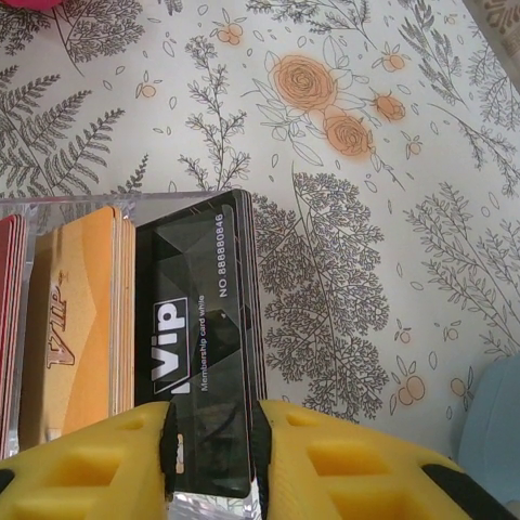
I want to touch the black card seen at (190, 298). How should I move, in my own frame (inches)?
0.3 inches to the left, 0.1 inches up and 2.0 inches forward to get there.
